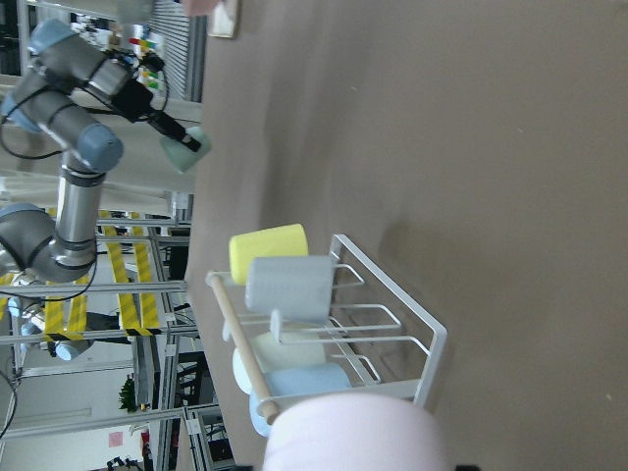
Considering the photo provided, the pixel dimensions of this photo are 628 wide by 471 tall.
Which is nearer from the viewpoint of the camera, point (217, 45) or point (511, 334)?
point (511, 334)

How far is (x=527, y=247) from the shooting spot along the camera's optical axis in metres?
0.35

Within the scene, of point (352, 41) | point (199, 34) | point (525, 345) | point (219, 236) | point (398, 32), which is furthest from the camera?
point (199, 34)

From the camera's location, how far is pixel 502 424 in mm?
368

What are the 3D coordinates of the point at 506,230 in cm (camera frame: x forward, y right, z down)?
(36.6, 15.5, -0.3)

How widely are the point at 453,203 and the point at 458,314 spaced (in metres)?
0.10

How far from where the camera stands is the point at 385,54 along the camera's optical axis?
0.53 metres

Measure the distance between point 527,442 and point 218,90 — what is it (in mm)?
1181

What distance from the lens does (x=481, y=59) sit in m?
0.39

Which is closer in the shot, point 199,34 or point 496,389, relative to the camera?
point 496,389

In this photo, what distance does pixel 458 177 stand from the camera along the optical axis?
1.365 feet

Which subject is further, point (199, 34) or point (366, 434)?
point (199, 34)

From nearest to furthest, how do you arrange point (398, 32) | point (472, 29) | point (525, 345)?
point (525, 345)
point (472, 29)
point (398, 32)

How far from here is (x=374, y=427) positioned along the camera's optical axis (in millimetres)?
179

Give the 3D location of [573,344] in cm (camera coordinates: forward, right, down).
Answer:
(31.3, 17.8, 7.7)

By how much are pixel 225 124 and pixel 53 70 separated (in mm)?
487

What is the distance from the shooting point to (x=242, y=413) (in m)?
1.05

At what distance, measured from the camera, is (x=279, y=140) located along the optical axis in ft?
2.76

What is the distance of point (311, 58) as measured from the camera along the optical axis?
714mm

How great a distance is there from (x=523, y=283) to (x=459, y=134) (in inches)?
5.77

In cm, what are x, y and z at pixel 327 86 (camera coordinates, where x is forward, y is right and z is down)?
(66.3, 1.8, -21.5)

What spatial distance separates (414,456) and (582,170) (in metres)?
0.24

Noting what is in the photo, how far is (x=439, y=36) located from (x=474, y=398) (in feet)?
1.11
